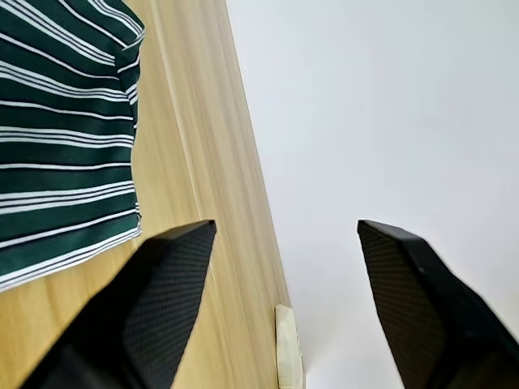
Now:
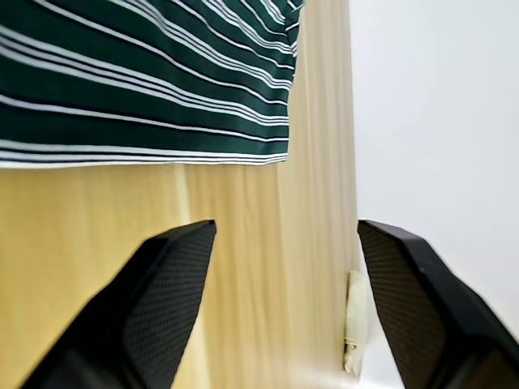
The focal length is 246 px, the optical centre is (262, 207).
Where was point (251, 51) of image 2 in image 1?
[42, 108]
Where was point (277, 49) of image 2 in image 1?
[101, 98]
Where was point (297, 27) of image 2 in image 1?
[136, 67]
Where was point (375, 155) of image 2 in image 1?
[267, 181]
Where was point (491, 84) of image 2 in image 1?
[349, 109]
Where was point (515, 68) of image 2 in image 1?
[365, 93]
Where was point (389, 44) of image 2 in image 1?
[259, 77]
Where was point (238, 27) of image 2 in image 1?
[11, 79]
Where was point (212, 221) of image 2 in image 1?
moved
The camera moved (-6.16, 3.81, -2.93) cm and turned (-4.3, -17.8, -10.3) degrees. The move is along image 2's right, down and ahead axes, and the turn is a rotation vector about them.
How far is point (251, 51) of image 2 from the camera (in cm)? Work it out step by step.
Same point in image 1: (42, 108)
Lens distortion: small
With the camera's turn undone = (42, 108) rotated by (4.3, 17.8, 10.3) degrees = (165, 80)
Disparity in x = 165 - 251 = -86 px
Pixels from centre = 165 - 262 = -97 px
Depth = (focal length · move right - pixels from centre · move ahead) / disparity = (246 · (-6.16) - (-97) · (-2.93)) / (-86) = (-1515.36 - 284.21) / (-86) = -1799.57 / (-86) = 20.9 cm
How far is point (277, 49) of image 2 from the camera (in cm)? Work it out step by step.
Same point in image 1: (101, 98)
Lens distortion: small
With the camera's turn undone = (101, 98) rotated by (4.3, 17.8, 10.3) degrees = (211, 72)
Disparity in x = 211 - 277 = -66 px
Pixels from centre = 211 - 262 = -51 px
Depth = (focal length · move right - pixels from centre · move ahead) / disparity = (246 · (-6.16) - (-51) · (-2.93)) / (-66) = (-1515.36 - 149.43) / (-66) = -1664.79 / (-66) = 25.2 cm
